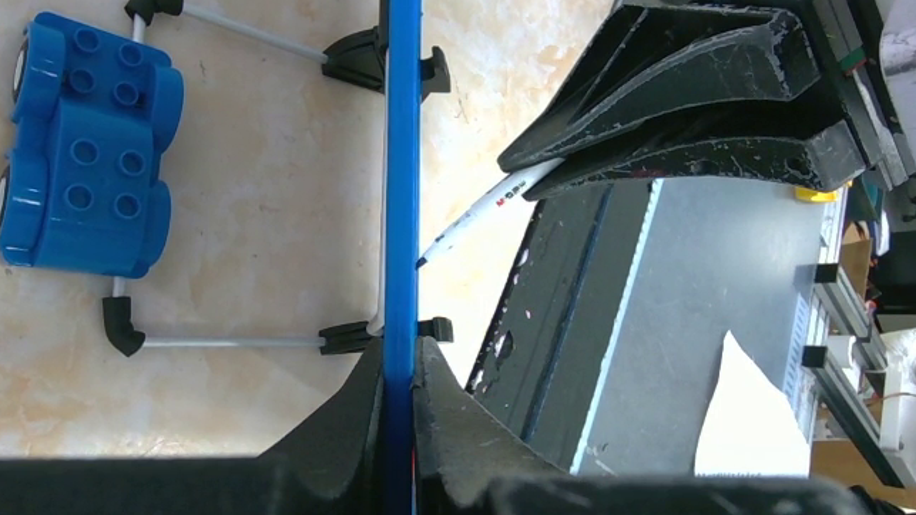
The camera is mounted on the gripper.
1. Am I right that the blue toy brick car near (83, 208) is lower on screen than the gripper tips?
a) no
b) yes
a
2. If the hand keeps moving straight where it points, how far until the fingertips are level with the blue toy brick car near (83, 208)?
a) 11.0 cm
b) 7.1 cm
b
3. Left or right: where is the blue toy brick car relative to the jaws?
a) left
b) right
a
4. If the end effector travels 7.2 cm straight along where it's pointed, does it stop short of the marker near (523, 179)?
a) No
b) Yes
b
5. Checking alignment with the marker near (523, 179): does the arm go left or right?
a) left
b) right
b
